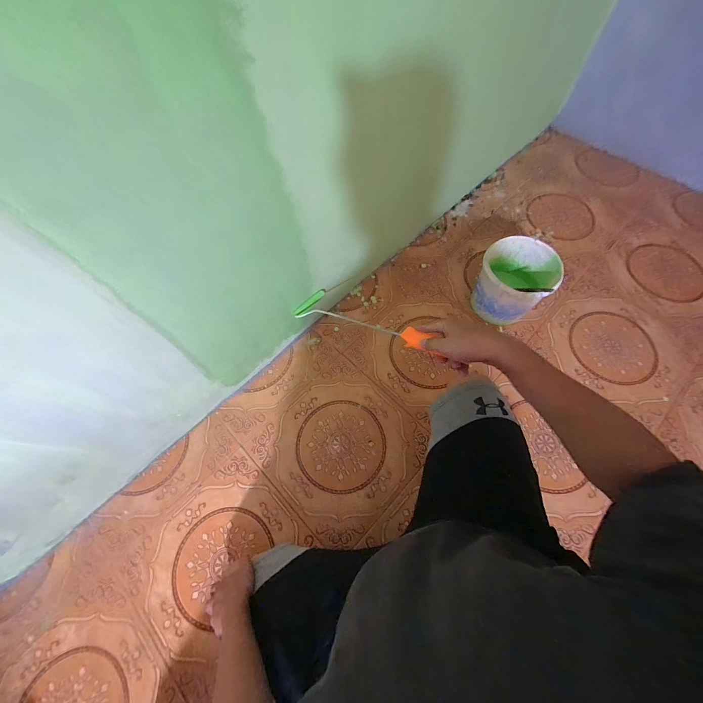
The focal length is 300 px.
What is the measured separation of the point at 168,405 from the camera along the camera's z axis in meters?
0.740

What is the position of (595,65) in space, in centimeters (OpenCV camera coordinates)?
(97.9, -115.0, 122.5)

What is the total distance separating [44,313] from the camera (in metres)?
0.434

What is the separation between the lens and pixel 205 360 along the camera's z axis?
2.429 feet

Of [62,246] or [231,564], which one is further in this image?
[231,564]

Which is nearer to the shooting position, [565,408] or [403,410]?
[565,408]

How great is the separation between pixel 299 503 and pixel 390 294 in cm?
70.7

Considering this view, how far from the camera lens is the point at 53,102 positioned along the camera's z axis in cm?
31.9

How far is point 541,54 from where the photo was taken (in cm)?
142.1

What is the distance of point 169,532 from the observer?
0.783m

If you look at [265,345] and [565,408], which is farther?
[265,345]

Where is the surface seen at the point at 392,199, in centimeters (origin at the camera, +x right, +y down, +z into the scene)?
(14.6, -54.3, 109.0)

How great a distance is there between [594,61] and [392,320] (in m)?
1.368

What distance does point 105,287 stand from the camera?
46.4 cm

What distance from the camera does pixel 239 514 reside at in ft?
2.617

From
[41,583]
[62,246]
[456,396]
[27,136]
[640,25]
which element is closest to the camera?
[27,136]

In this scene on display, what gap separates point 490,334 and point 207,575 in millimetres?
849

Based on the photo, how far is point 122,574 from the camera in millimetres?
746

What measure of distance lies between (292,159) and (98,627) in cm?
111.8

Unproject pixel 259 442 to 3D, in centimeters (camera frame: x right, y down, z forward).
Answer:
(-26.2, 26.1, 87.0)

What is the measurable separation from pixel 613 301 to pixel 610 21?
1.075 m

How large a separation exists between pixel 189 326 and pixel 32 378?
0.245 metres

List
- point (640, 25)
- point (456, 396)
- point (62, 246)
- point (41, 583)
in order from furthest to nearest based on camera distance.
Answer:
point (640, 25)
point (41, 583)
point (456, 396)
point (62, 246)
